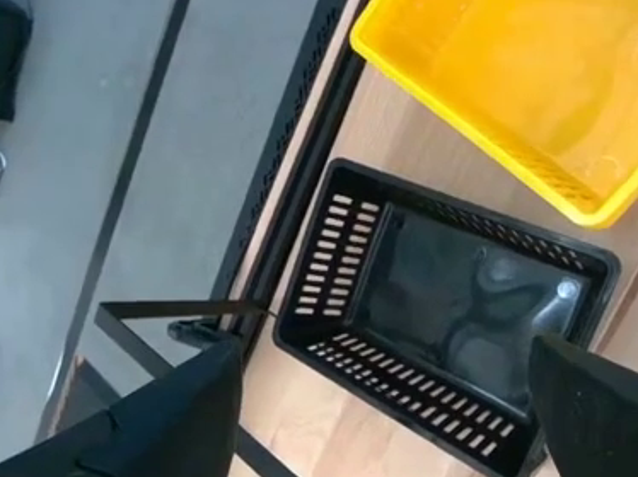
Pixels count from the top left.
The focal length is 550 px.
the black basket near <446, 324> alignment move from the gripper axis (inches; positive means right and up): (2.2, -3.4)
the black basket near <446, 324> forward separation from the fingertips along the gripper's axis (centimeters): 19.6
